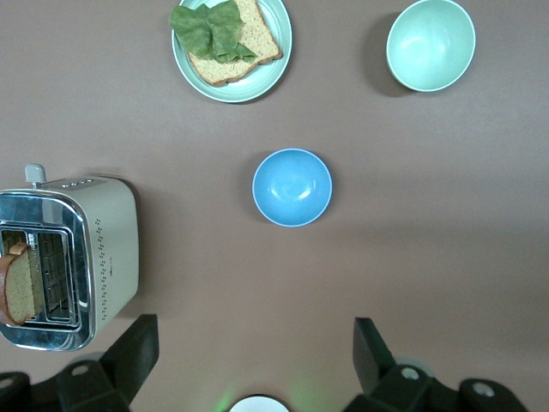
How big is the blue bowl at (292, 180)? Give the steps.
Actual span ≈ 13.7 cm
Edge pixels: (292, 148), (292, 227)
Apparent span = 227 - 148 = 79 px
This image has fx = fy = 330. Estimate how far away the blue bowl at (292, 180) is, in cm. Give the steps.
Depth = focal length · actual span / apparent span = 330 · 13.7 / 79 = 57.2 cm
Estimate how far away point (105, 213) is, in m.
0.518
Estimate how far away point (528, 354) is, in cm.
67.4
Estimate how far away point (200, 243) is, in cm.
65.0
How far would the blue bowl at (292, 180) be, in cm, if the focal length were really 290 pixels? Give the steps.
Depth = focal length · actual span / apparent span = 290 · 13.7 / 79 = 50.3 cm
